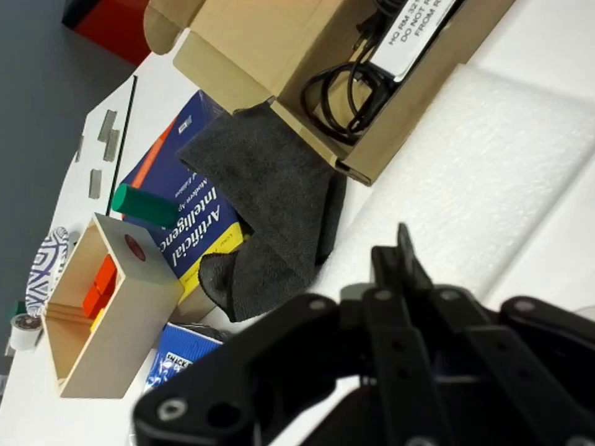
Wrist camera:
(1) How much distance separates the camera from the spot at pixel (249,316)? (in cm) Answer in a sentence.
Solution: From where the picture was taken, the spot at pixel (249,316) is about 37.4 centimetres away.
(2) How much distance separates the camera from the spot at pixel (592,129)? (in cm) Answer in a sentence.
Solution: From where the picture was taken, the spot at pixel (592,129) is about 25.8 centimetres away.
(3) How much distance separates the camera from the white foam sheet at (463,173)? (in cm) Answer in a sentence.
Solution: From where the picture was taken, the white foam sheet at (463,173) is about 30.4 centimetres away.
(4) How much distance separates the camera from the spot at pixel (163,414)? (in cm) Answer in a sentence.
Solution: From where the picture was taken, the spot at pixel (163,414) is about 8.4 centimetres away.
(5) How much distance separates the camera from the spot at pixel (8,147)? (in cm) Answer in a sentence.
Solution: From where the picture was taken, the spot at pixel (8,147) is about 185.0 centimetres away.
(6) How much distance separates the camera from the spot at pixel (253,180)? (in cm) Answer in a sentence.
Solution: From where the picture was taken, the spot at pixel (253,180) is about 39.0 centimetres away.
